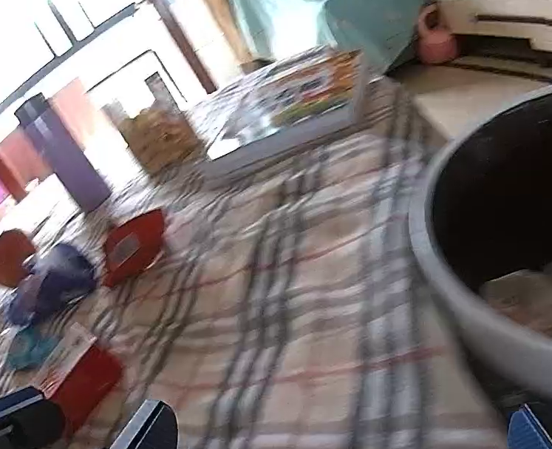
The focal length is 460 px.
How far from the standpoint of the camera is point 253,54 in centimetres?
247.6

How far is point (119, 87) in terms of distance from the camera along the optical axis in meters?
0.540

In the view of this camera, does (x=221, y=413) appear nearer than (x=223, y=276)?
Yes

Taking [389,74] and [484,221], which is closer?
[484,221]

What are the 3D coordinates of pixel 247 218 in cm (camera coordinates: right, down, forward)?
(-2.0, -0.4, 32.2)

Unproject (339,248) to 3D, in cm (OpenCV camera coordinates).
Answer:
(3.3, 1.3, 23.8)

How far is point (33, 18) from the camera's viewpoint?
328.8 centimetres

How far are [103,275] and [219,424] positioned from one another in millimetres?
259

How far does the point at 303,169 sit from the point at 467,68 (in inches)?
62.96

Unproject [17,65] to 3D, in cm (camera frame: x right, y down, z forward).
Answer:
(-231.3, -144.9, 339.3)

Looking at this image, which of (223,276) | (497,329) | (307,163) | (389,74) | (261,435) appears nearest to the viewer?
(497,329)

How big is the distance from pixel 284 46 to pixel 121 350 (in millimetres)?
2071

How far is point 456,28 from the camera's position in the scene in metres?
1.667

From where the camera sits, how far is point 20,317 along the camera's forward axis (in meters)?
0.385

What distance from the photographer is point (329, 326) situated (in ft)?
0.669

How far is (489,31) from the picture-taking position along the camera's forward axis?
4.931 ft

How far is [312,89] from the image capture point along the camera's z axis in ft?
1.465

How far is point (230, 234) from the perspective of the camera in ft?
1.027

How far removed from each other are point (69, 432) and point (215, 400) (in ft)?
0.395

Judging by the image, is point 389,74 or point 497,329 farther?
point 389,74

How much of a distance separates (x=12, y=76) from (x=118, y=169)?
142.01 inches

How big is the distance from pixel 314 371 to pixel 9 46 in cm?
426.7

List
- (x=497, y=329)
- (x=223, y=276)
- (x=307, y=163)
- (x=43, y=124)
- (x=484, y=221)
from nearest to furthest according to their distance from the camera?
(x=497, y=329)
(x=484, y=221)
(x=223, y=276)
(x=307, y=163)
(x=43, y=124)
